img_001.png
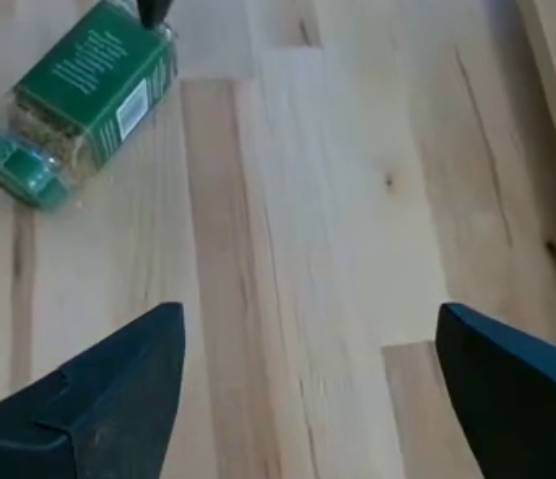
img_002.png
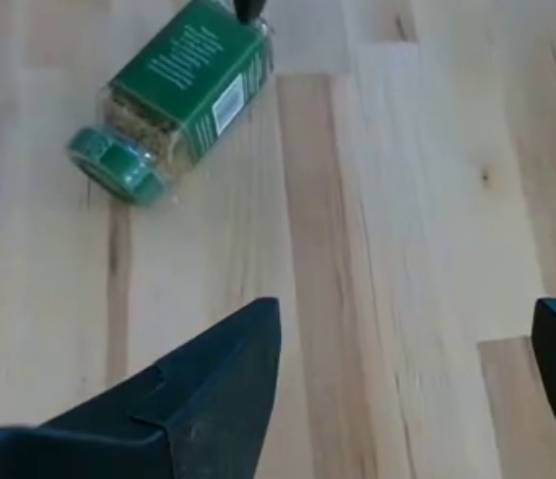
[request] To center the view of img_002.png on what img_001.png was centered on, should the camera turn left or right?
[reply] right
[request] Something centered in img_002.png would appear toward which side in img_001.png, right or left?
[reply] left
